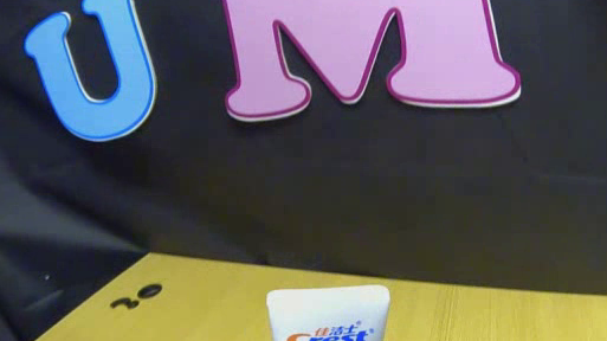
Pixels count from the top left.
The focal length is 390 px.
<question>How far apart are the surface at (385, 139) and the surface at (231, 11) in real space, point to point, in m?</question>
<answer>~0.265 m</answer>
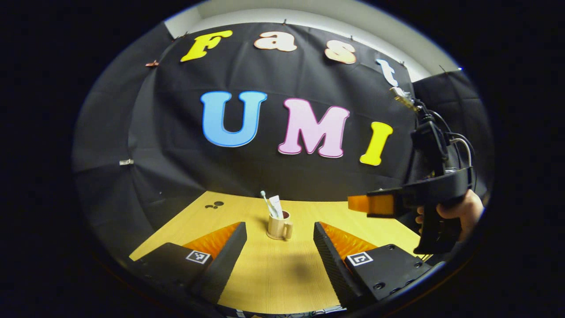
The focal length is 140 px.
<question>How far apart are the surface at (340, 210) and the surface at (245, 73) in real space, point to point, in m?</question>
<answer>~0.977 m</answer>
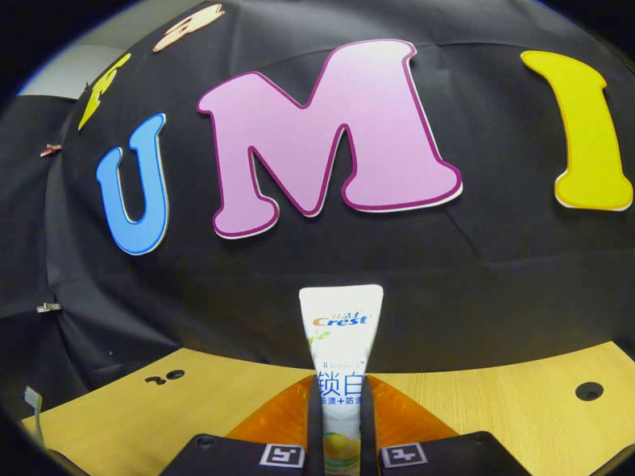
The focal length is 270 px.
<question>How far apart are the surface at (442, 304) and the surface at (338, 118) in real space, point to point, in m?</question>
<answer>~0.315 m</answer>
